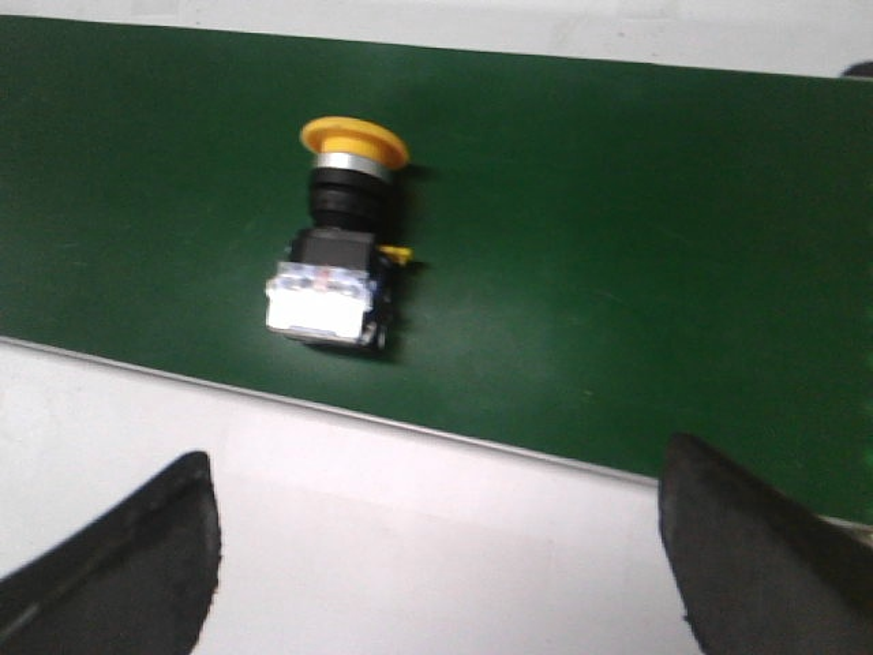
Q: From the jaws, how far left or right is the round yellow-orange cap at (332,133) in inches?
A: 1.4 inches left
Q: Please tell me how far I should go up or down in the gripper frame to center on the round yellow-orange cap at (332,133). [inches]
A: 1.9 inches up
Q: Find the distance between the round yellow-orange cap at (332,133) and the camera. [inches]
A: ~8.8 inches
